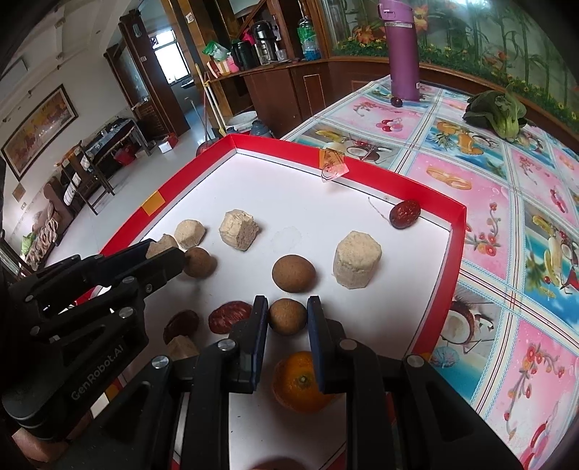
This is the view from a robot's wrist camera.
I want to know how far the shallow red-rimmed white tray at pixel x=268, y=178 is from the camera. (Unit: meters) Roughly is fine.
0.22 m
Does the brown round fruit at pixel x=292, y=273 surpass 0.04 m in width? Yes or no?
No
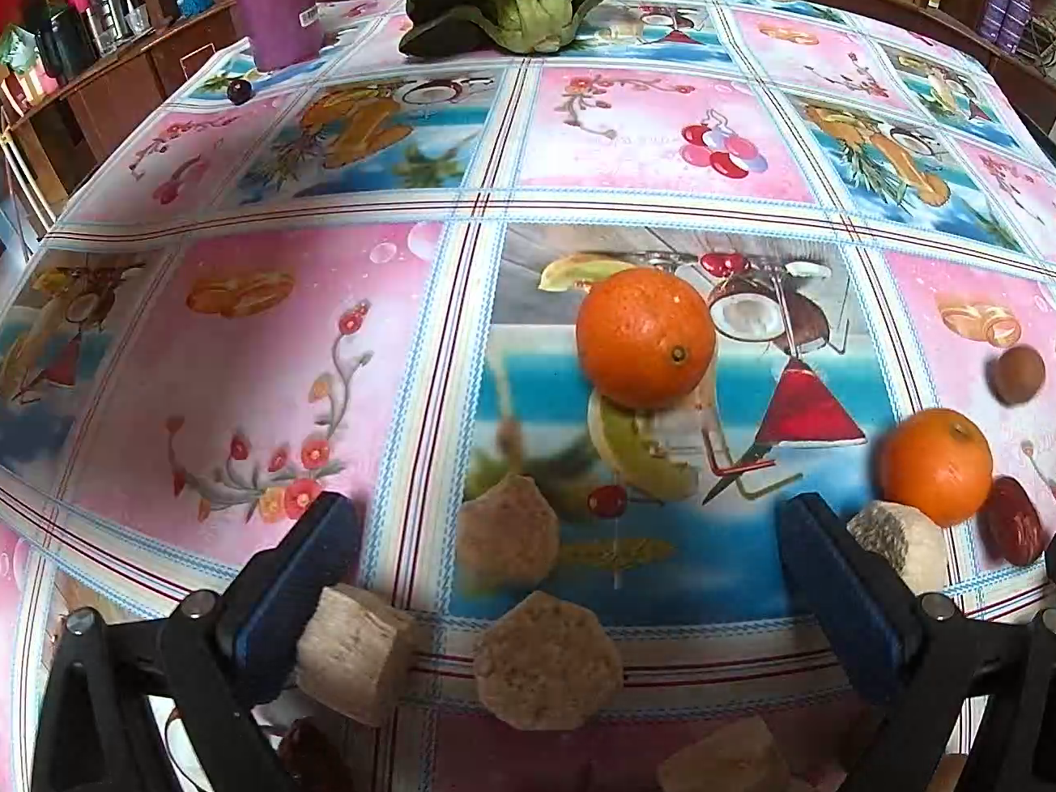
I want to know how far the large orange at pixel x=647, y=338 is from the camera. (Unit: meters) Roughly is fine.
0.11 m
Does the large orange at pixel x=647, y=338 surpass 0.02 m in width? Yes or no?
Yes
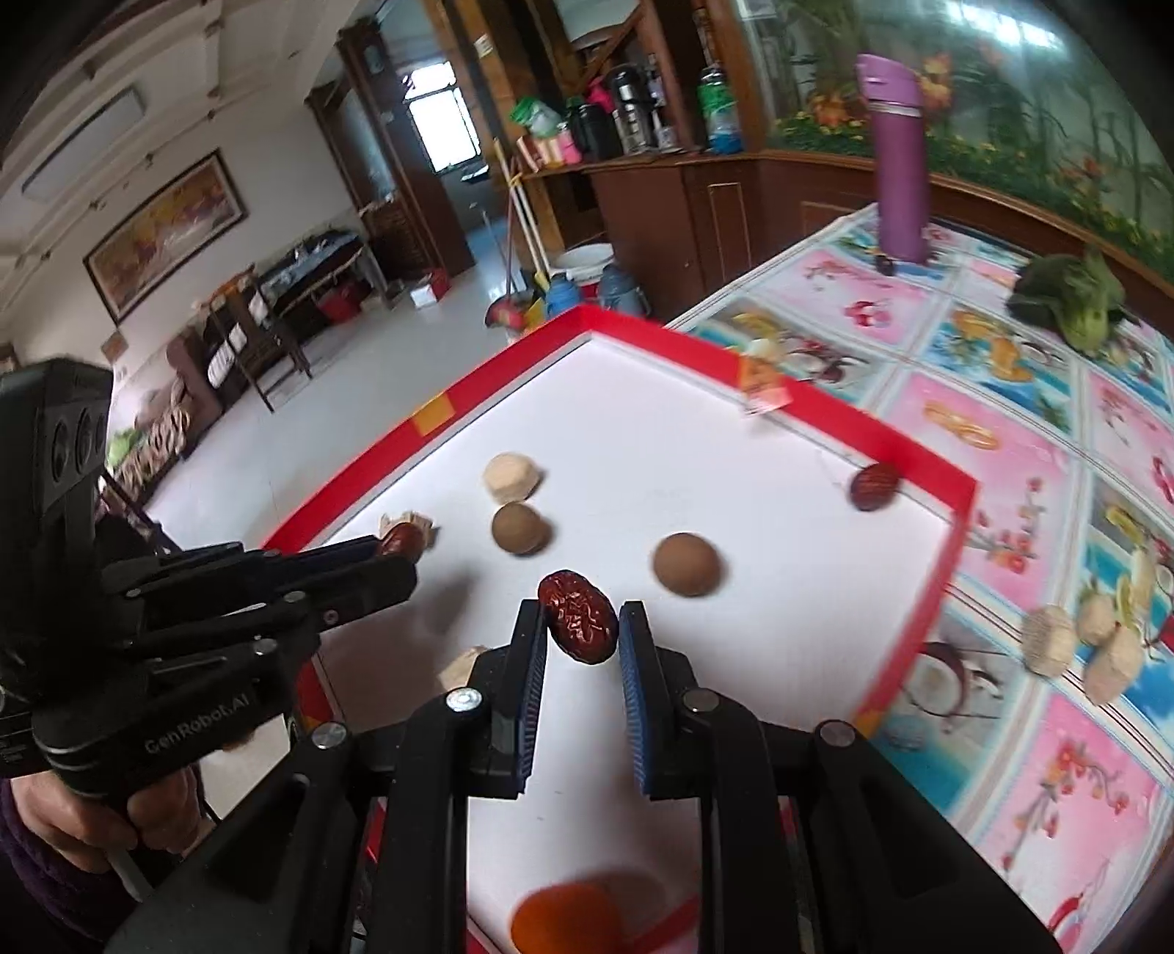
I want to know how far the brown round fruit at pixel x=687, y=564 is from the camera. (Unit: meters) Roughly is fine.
0.16 m
